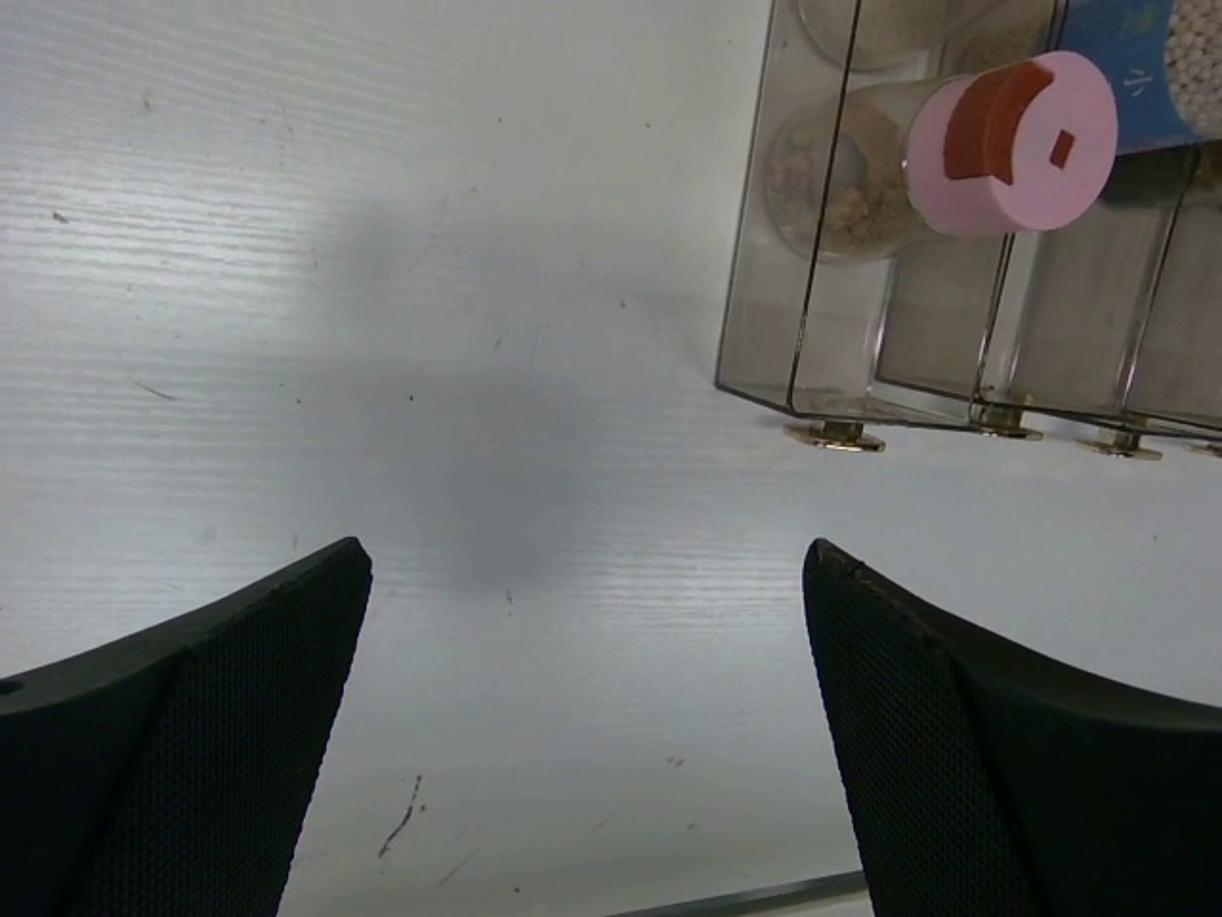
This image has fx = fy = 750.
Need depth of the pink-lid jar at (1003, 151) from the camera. The camera is 20.2 centimeters from the pink-lid jar at (1003, 151).
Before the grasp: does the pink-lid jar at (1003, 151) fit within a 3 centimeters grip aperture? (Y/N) N
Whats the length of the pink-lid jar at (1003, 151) My estimate is 9.2 centimeters.
